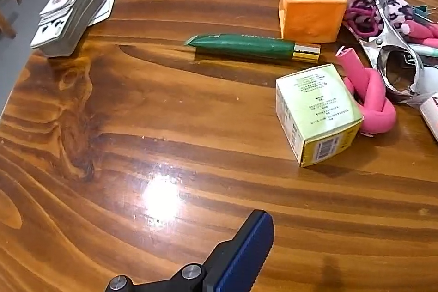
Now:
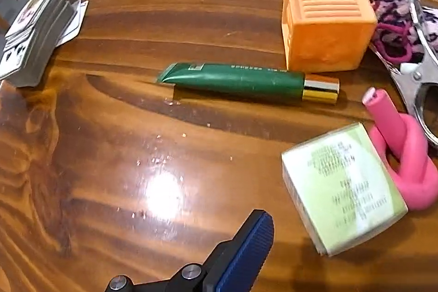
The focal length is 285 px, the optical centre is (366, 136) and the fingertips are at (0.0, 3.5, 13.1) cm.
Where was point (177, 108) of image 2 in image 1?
[197, 66]
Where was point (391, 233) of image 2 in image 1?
[358, 155]
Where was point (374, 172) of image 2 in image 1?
[341, 94]
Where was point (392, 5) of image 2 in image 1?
out of view
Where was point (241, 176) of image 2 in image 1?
[244, 111]
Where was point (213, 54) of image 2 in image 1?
[226, 30]
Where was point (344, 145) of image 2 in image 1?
[319, 75]
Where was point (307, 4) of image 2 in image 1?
out of view
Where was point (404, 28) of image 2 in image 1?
[372, 11]
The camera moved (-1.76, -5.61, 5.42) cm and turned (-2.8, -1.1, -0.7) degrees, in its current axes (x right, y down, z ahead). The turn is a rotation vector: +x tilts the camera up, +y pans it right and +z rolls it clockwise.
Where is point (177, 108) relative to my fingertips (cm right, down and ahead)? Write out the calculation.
Match in image 1: (197, 66)
Lens distortion: too large to triangulate
Depth ≈ 16.2 cm
Right of the camera ≈ -12.9 cm
Down from the camera ≈ -1.9 cm
From the fingertips = (right, down, depth) − fingertips = (-12.9, -1.9, 16.2) − (0.0, 3.5, 13.1) = (-12.9, -5.4, 3.1) cm
Between the fingers? no
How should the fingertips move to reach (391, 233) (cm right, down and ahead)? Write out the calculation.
Match in image 1: (358, 155)
Lens distortion: small
Corrected for the turn = (358, 155) rotated by (2.8, 1.1, 0.7) degrees = (363, 141)
Parallax in y = 141 − 233 = -92 px
Pixels from centre = 141 − 136 = 5 px
Depth = (focal length × move down − pixels from centre × move ahead) / parallax = (285 × (-5.61) − 5 × 5.42) / (-92) = (-1598.85 − 27.1) / (-92) = -1625.95 / (-92) = 17.7 cm
Right of the camera ≈ 1.6 cm
Down from the camera ≈ 6.3 cm
From the fingertips = (right, down, depth) − fingertips = (1.6, 6.3, 17.7) − (0.0, 3.5, 13.1) = (1.6, 2.8, 4.6) cm
Between the fingers? no
